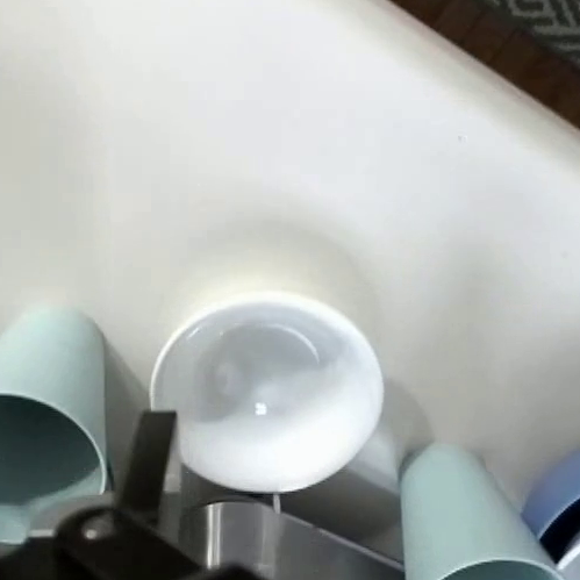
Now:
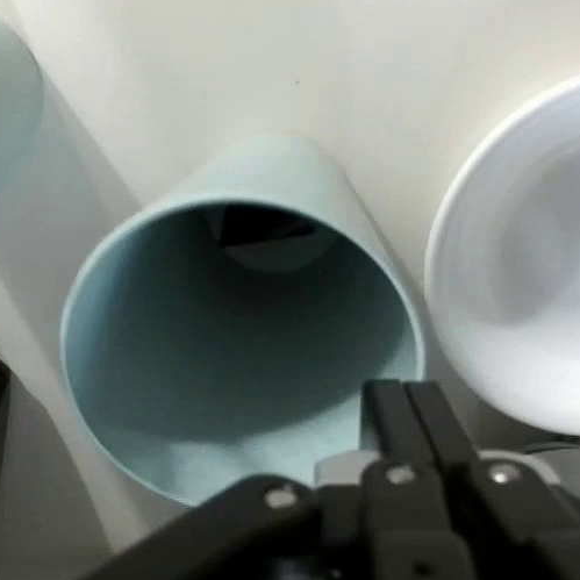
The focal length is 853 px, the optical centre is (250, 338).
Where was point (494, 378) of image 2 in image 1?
[197, 454]
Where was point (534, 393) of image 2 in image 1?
[221, 464]
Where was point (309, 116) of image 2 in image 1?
[87, 295]
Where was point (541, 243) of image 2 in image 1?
[228, 374]
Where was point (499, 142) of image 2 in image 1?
[188, 328]
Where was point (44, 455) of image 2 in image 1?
out of view
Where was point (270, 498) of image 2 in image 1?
on the gripper
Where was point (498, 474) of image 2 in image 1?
on the gripper
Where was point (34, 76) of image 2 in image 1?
out of view
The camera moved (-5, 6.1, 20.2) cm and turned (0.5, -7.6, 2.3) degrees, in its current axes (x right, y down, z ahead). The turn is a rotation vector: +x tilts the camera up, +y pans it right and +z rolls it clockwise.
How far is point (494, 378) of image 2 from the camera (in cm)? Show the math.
Same point in image 1: (197, 454)
Lens distortion: small
With the camera's turn undone = (197, 454) rotated by (-0.5, 7.6, -2.3) degrees = (315, 461)
Parallax in x = 315 - 494 = -179 px
Pixels from centre = 315 - 250 = 65 px
Depth = (focal length * move right - pixels from centre * move ahead) / parallax = (853 * (-5) - 65 * 20.2) / (-179) = (-4265 - 1313) / (-179) = -5578 / (-179) = 31.2 cm
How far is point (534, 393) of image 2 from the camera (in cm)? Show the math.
Same point in image 1: (221, 464)
Lens distortion: small
With the camera's turn undone = (221, 464) rotated by (-0.5, 7.6, -2.3) degrees = (340, 471)
Parallax in x = 340 - 534 = -194 px
Pixels from centre = 340 - 250 = 90 px
Depth = (focal length * move right - pixels from centre * move ahead) / parallax = (853 * (-5) - 90 * 20.2) / (-194) = (-4265 - 1818) / (-194) = -6083 / (-194) = 31.4 cm
